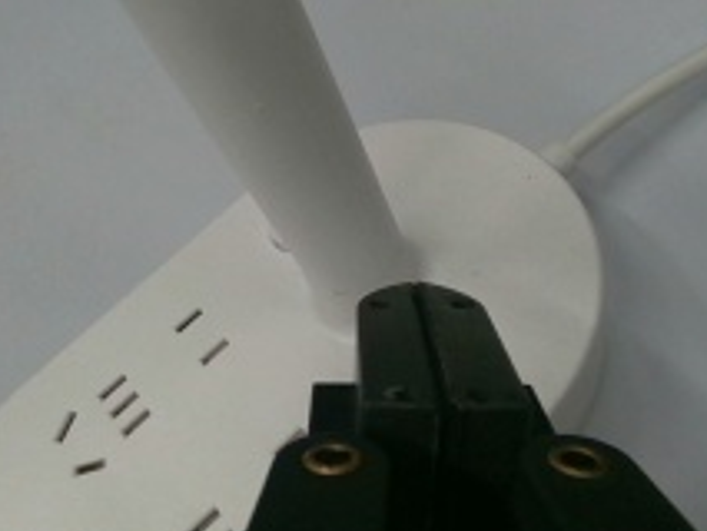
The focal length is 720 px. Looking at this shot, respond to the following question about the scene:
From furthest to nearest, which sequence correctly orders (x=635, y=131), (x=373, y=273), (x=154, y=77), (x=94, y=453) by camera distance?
(x=154, y=77) → (x=635, y=131) → (x=94, y=453) → (x=373, y=273)

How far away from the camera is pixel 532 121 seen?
0.218 meters

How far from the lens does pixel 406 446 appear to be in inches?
2.91

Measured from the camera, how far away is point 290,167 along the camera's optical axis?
0.118m

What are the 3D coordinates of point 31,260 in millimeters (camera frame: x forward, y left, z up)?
(253, 114, 2)

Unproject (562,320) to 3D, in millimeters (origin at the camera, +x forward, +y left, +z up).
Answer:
(149, -43, -11)

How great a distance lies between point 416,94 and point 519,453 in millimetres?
182

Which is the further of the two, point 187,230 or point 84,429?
point 187,230

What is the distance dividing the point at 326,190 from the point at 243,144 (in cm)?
1.9

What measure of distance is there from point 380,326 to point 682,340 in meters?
0.108

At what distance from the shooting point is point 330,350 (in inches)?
6.34

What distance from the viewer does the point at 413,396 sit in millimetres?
76

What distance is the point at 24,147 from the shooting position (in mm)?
290

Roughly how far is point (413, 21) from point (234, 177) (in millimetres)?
85

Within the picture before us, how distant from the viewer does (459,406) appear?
0.239 feet

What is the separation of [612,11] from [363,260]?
0.143 m

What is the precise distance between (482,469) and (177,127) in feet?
0.722

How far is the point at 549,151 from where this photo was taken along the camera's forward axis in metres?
0.192

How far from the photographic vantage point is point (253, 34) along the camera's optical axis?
97 mm

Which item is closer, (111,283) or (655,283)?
(655,283)

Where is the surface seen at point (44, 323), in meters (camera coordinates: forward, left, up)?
(0.235, 0.102, -0.019)

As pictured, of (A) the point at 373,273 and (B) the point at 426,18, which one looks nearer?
(A) the point at 373,273

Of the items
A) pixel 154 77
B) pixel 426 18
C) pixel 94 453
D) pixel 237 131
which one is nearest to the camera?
pixel 237 131
